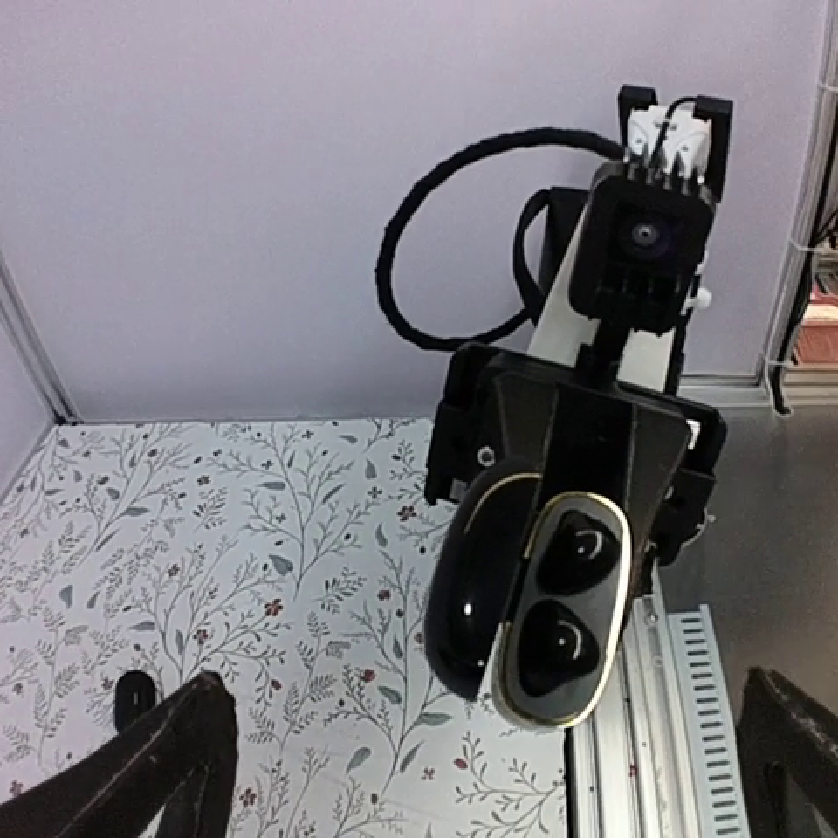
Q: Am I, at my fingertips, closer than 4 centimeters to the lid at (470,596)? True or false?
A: true
